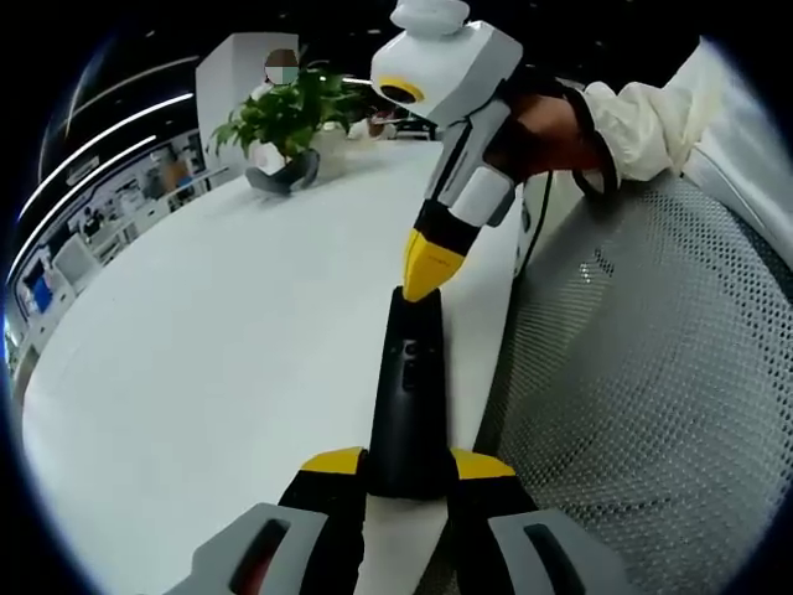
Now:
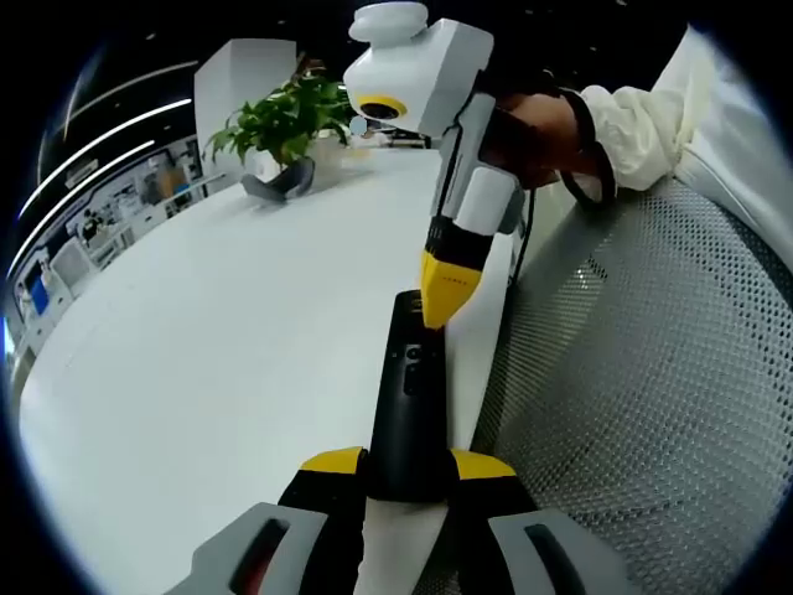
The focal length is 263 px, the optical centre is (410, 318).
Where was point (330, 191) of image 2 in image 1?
[334, 183]
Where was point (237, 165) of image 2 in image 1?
[240, 158]
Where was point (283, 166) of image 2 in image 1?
[287, 159]
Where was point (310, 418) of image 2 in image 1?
[315, 410]
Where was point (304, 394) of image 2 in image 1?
[309, 387]
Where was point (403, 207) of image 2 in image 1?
[408, 200]
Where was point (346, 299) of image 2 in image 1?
[351, 291]
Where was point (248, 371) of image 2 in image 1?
[253, 363]
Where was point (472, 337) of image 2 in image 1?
[477, 330]
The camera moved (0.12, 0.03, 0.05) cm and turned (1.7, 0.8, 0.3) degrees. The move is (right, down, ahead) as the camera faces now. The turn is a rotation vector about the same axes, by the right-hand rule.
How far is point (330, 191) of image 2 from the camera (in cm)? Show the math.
Match in image 1: (334, 183)
Lens distortion: too large to triangulate
Depth: about 51.3 cm
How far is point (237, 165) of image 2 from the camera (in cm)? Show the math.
Match in image 1: (240, 158)
Lens distortion: too large to triangulate
Depth: about 188.4 cm
